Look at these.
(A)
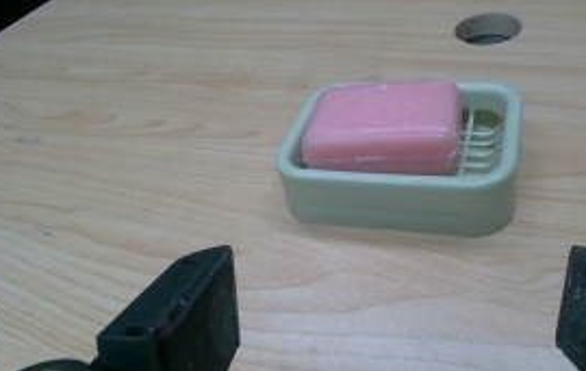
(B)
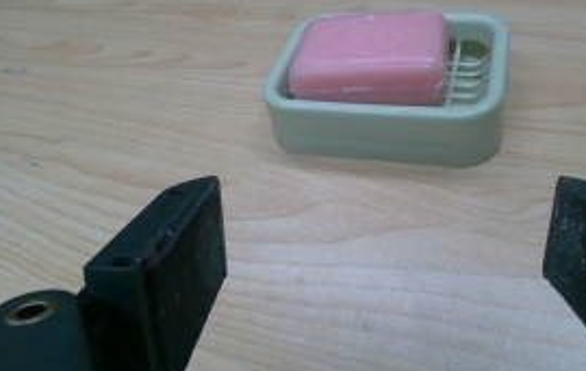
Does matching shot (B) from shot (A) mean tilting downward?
yes
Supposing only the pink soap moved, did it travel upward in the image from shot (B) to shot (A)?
no
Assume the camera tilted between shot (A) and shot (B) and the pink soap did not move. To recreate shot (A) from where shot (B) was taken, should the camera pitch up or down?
up
